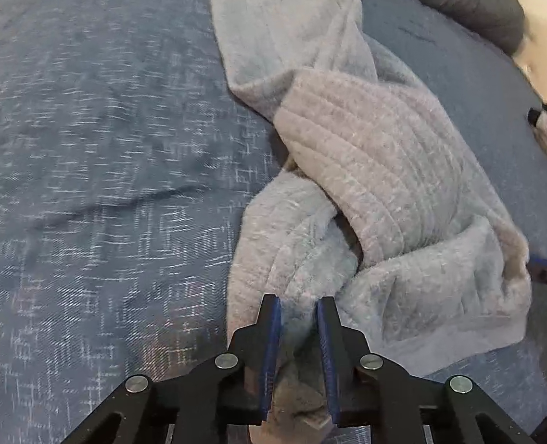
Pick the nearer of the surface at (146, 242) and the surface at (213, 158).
The surface at (146, 242)

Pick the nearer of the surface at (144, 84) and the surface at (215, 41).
The surface at (144, 84)

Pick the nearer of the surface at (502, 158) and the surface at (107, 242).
The surface at (107, 242)

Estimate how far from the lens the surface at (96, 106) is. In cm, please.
18.7 cm

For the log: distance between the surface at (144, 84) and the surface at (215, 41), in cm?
9.8 cm

